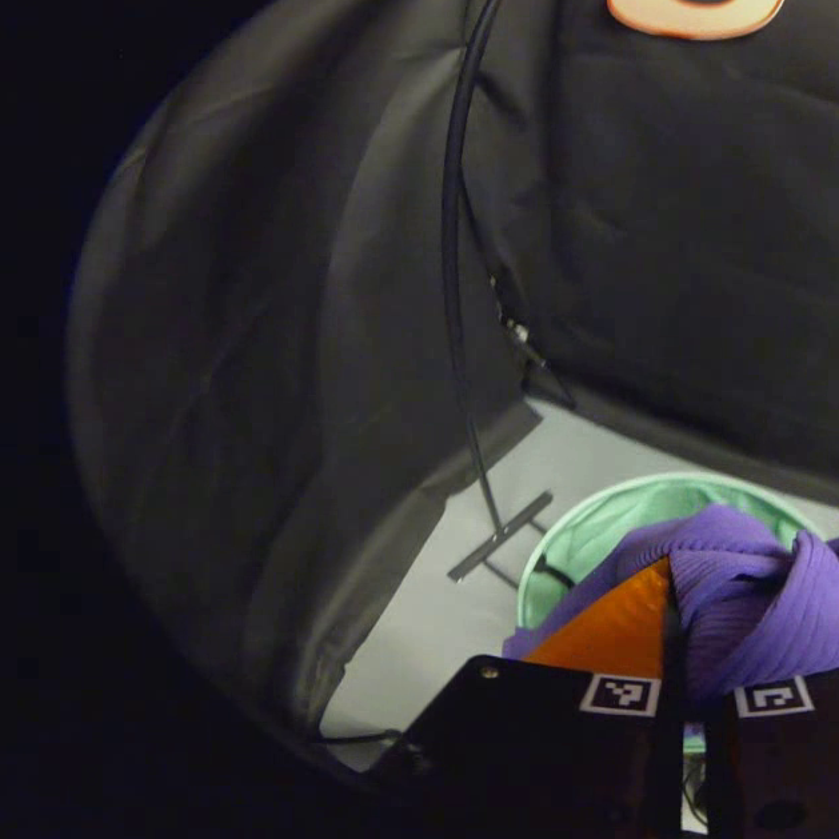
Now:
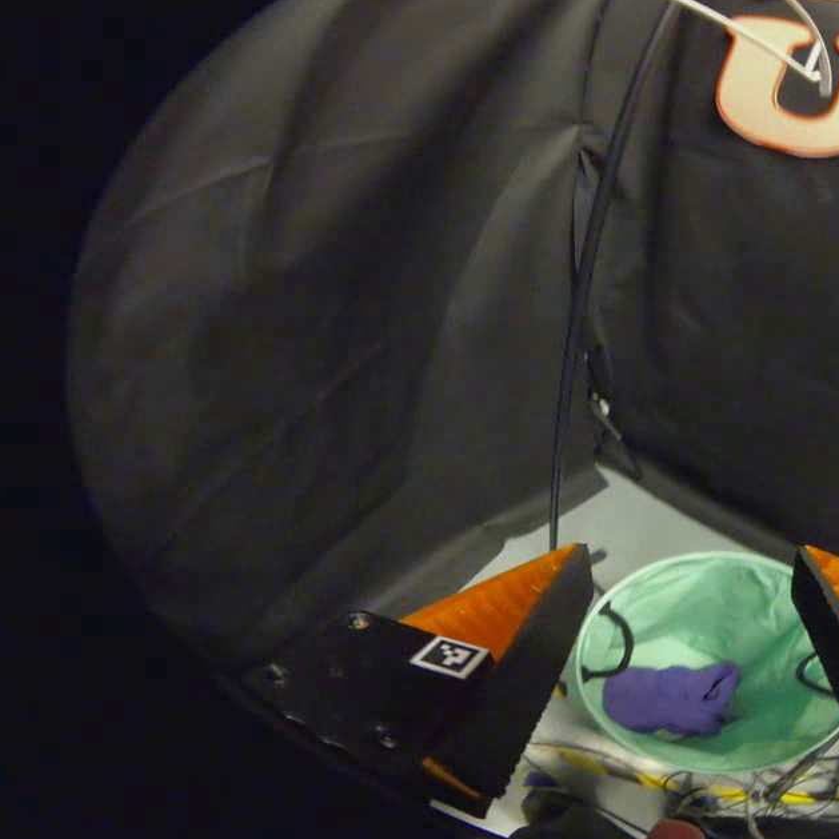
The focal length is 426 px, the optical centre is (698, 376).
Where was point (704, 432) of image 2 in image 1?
[633, 346]
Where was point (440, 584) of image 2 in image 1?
[393, 565]
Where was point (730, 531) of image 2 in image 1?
[678, 450]
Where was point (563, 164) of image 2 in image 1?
[443, 89]
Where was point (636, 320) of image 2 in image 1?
[541, 236]
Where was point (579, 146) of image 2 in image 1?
[462, 69]
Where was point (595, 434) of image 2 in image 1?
[519, 365]
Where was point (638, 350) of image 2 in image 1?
[547, 267]
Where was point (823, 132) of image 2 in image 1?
[726, 16]
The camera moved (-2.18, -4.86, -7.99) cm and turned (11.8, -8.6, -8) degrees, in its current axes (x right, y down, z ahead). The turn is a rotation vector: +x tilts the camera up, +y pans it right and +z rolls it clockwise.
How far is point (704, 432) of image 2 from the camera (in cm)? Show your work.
Match in image 1: (633, 346)
Lens distortion: small
Corrected for the turn = (633, 346) rotated by (-11.8, 8.6, 8) degrees = (696, 430)
Disparity in x = 696 - 704 = -8 px, too small to triangulate
Depth by eye: about 110.1 cm
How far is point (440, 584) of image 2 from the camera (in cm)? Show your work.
Match in image 1: (393, 565)
Lens distortion: too large to triangulate
Depth by eye: about 79.9 cm
